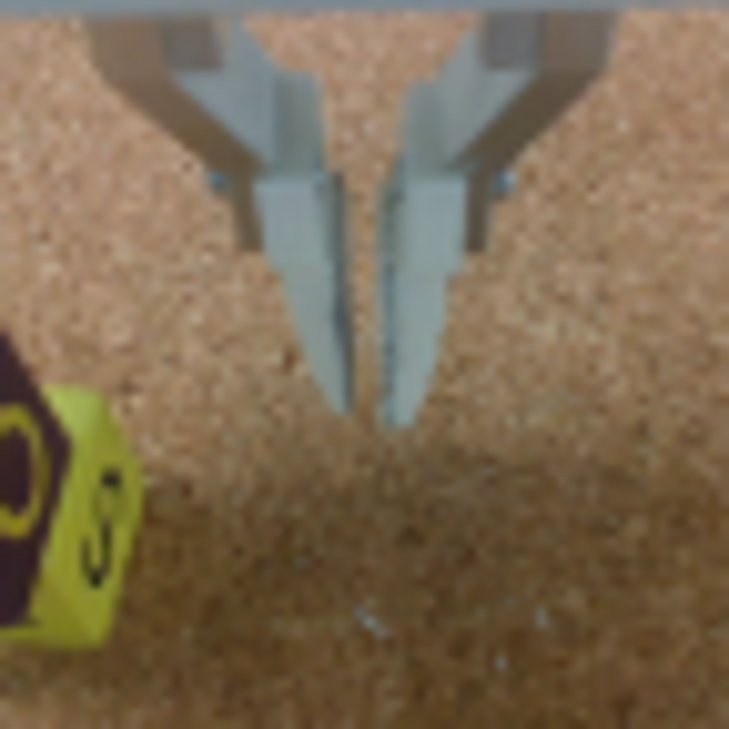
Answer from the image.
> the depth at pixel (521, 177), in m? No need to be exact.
0.27 metres
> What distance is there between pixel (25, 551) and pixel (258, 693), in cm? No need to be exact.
5 centimetres
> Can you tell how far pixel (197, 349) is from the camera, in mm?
241 millimetres
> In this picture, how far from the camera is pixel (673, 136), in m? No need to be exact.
0.27 metres
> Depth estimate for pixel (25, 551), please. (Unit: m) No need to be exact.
0.17 metres
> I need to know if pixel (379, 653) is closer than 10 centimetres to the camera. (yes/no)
no
